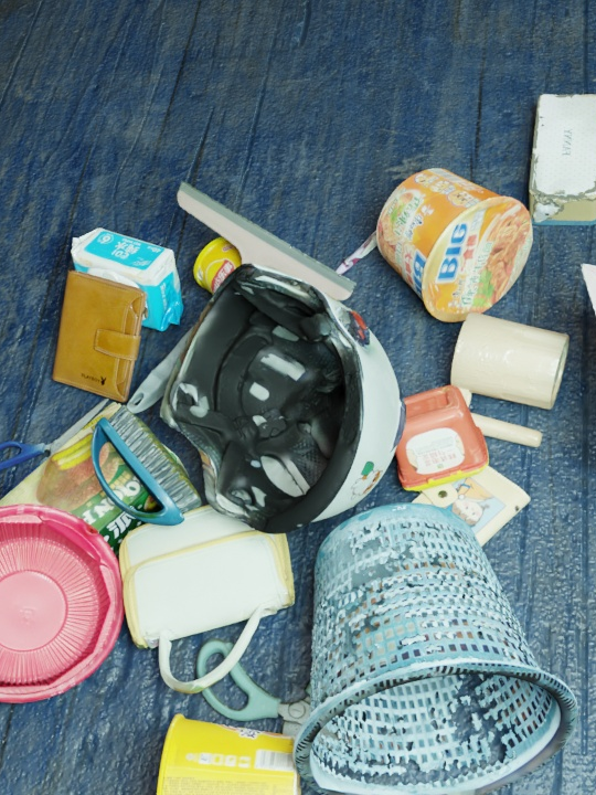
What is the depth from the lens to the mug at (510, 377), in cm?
104.8
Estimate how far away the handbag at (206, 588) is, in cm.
97.7
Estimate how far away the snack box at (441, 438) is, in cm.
100.6
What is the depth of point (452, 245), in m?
1.061
